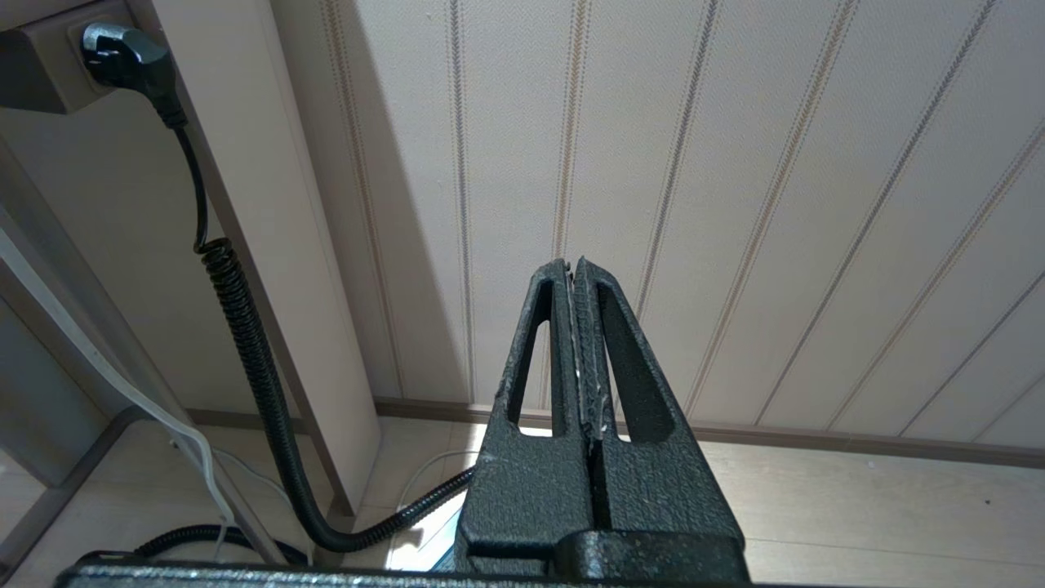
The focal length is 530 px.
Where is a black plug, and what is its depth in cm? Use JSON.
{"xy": [128, 62], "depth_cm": 30.6}
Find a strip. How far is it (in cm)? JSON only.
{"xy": [771, 205], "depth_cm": 62.5}
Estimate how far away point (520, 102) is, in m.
0.568
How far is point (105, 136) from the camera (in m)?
0.585
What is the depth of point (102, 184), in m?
0.626
